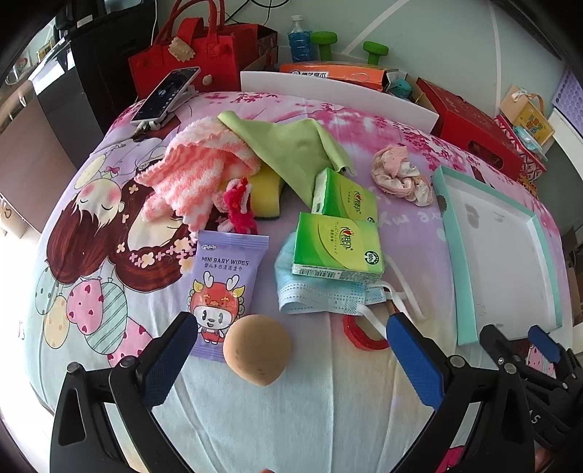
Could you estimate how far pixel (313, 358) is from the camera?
Looks like 6.3 in.
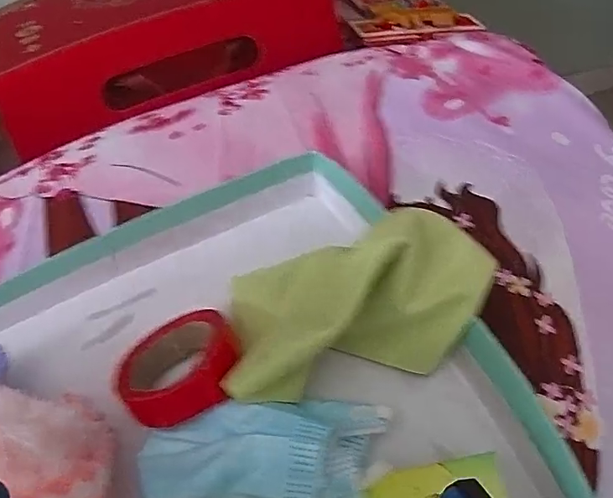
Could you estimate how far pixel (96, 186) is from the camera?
Looks like 12.6 in.
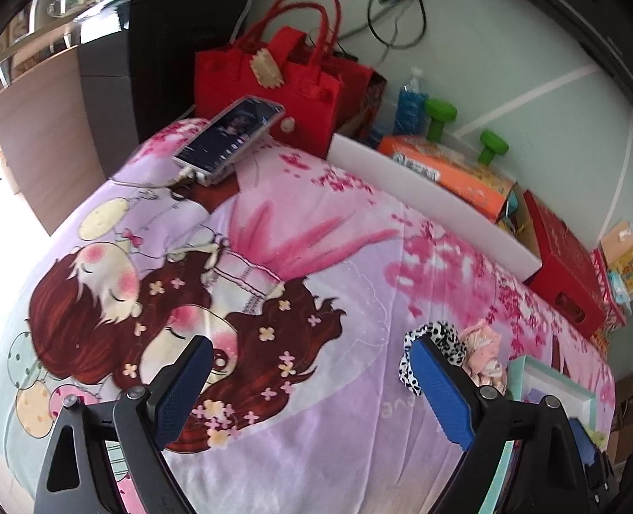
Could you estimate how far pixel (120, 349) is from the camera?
Looks like 6.5 in.
